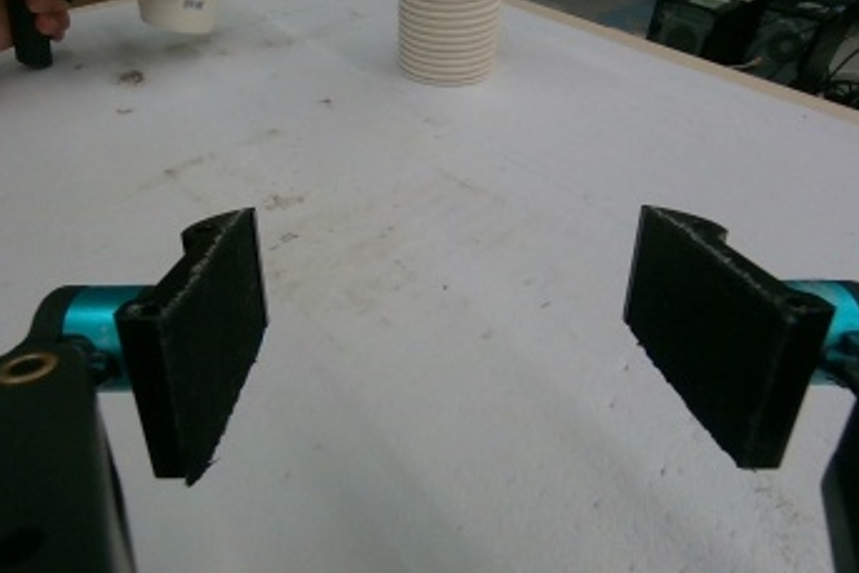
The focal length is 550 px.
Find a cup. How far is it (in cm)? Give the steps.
Pixel: (184, 11)
Opposite edges: (138, 3), (216, 3)
Span in pixels = 216 - 138 = 78 px
Real span ~ 5.4 cm
Distance from the camera = focal length * real span / span in pixels = 550 * 5.4 / 78 = 38.1 cm
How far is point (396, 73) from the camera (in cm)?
40.9
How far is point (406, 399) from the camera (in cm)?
20.4
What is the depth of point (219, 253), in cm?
9.2
